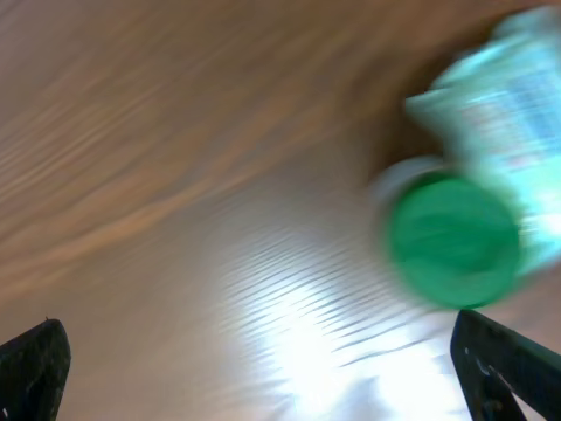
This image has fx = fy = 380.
Estimate the camera's range to the surface at x=184, y=336.
Approximately 30.7 centimeters.

Estimate the camera's range to the surface at x=208, y=123.
Approximately 26.3 centimeters.

Estimate the camera's range to the surface at x=99, y=195.
Approximately 28.6 centimeters.

